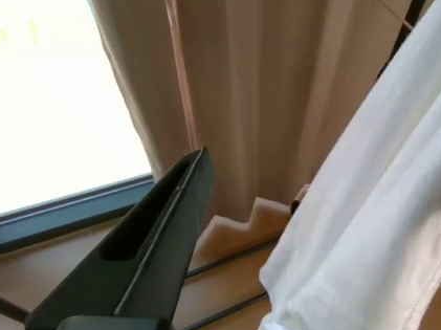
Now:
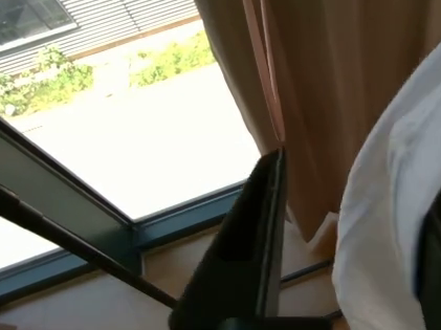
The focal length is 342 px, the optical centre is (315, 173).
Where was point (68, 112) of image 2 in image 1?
out of view
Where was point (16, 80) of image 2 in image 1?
out of view
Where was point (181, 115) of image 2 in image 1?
[47, 97]
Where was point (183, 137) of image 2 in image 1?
[47, 122]
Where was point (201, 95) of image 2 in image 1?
[75, 78]
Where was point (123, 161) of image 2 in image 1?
out of view
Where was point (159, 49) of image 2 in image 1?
[24, 19]
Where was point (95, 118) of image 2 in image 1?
out of view
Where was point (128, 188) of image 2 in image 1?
out of view
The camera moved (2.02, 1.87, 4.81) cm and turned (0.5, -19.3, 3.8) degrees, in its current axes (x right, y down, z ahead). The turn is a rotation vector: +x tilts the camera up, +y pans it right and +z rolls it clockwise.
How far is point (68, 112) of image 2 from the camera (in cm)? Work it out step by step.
Same point in image 1: out of view, so can't triangulate
Estimated depth ≈ 91.8 cm
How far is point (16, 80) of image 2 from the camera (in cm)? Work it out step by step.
Same point in image 1: out of view, so can't triangulate
Estimated depth ≈ 81.5 cm
